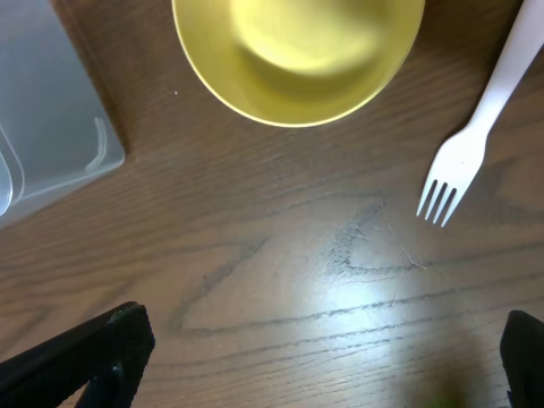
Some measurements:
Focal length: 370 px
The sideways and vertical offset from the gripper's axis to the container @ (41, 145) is 0.125 m to the left and 0.027 m up.
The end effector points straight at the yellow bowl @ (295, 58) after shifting 0.016 m to the left and 0.059 m up.
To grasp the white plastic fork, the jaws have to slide right.
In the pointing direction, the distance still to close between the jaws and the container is 0.085 m.
